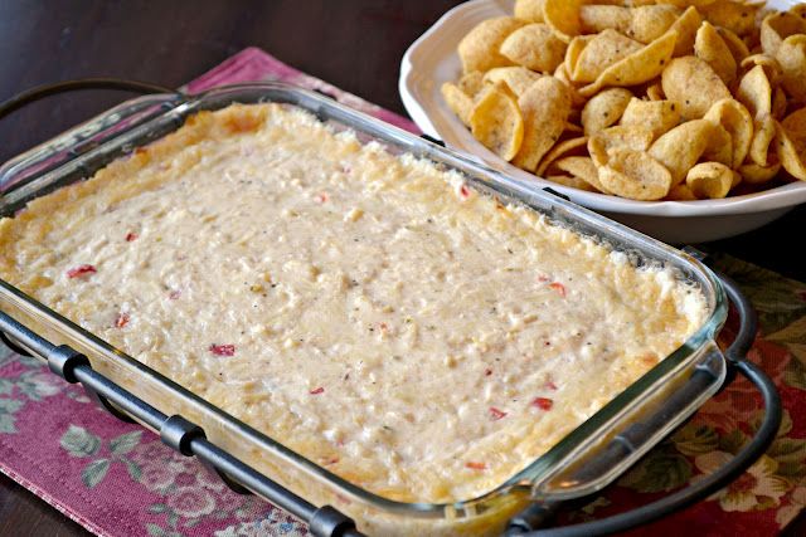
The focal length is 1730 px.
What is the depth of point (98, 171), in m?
0.801
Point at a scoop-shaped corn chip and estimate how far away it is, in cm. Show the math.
Position in the image: (636, 66)
Endpoints: (581, 94), (676, 37)
Size in the image = √((676 - 581)² + (94 - 37)²) = 111 px
Physical size ≈ 5.2 cm
Distance from the camera = focal length · physical size / size in the image = 1730 · 5.2 / 111 = 81.0 cm
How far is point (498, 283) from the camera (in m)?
0.728
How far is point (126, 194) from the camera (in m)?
0.792
